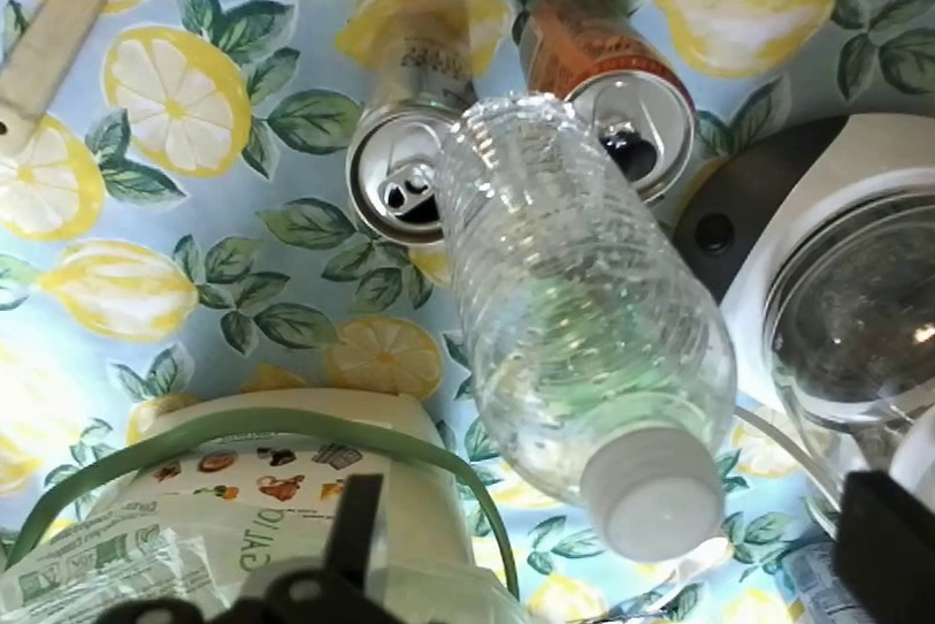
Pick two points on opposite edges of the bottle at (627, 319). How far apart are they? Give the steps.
True span ≈ 6.2 cm
Endpoints: (468, 351), (714, 302)
Apparent span = √((714 − 468)² + (351 − 302)²) = 251 px
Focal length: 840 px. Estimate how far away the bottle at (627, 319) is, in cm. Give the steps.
Distance from the camera = focal length × true span / apparent span = 840 × 6.2 / 251 = 20.7 cm
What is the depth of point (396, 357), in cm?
55.3
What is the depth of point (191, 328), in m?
0.536
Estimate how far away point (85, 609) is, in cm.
38.9
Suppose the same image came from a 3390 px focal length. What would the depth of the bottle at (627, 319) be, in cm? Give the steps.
Distance from the camera = focal length × true span / apparent span = 3390 × 6.2 / 251 = 83.7 cm
